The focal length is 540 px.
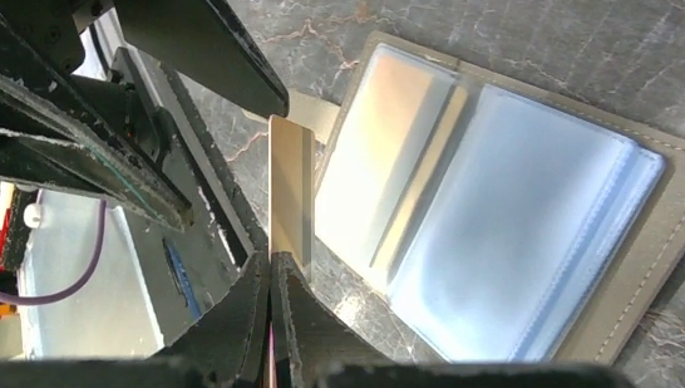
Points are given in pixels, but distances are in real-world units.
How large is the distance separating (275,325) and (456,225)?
0.13m

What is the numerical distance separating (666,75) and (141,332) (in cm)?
41.6

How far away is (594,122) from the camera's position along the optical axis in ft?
0.60

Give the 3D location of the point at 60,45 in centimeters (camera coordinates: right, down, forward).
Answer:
(-9.9, -5.2, 18.0)

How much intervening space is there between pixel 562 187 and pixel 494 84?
0.168 ft

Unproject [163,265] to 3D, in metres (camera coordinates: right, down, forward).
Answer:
(-0.144, 0.058, 0.423)

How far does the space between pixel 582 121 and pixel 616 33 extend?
0.109ft

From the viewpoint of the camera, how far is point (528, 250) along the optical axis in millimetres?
185

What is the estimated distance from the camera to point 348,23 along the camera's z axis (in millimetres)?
285

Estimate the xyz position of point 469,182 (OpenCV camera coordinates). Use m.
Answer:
(0.046, -0.004, 0.207)

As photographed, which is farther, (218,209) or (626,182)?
(218,209)

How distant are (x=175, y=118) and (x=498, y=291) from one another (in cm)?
33.9

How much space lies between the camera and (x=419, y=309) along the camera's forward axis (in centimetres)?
22.1

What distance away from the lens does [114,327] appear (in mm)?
503

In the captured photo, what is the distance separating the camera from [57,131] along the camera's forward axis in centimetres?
14.0

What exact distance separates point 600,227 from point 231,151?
0.25 m

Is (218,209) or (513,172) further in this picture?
(218,209)

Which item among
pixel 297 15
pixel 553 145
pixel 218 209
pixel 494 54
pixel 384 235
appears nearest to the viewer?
pixel 553 145

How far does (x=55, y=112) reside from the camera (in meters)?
0.13

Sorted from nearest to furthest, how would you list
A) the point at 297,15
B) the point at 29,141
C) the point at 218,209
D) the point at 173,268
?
the point at 29,141
the point at 297,15
the point at 218,209
the point at 173,268

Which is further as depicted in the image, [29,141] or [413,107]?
[413,107]

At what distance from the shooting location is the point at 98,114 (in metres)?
0.14

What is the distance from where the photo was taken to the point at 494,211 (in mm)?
197
